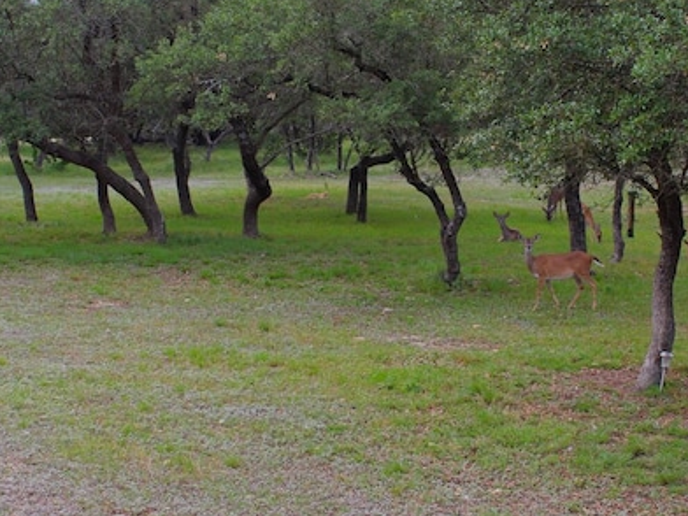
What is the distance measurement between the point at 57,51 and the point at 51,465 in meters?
13.2

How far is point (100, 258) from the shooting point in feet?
63.9

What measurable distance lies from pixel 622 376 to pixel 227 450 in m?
5.23

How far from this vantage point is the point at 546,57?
8.05 metres

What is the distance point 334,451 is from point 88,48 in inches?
539

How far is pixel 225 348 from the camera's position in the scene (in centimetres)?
1167

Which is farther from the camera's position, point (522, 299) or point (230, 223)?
point (230, 223)

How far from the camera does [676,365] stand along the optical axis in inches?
449

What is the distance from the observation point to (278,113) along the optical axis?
70.0 feet

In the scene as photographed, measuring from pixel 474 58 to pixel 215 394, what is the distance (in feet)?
14.6

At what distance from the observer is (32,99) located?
1898cm

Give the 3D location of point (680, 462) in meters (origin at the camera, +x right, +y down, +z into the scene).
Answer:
(2.86, 1.74, 7.94)

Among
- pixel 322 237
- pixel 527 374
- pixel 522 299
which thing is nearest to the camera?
pixel 527 374

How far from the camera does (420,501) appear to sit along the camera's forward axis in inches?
275

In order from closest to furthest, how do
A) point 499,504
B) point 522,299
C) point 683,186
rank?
point 499,504 → point 683,186 → point 522,299

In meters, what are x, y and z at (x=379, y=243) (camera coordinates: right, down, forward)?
(0.90, -0.38, 23.10)

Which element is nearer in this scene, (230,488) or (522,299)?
(230,488)

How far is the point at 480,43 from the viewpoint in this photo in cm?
851

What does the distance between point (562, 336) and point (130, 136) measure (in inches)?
523

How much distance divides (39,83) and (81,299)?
19.6ft

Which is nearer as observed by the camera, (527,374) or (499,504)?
(499,504)

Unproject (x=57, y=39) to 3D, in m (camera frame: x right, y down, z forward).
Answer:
(-5.66, -4.31, 18.07)

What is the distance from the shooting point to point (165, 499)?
6806 millimetres
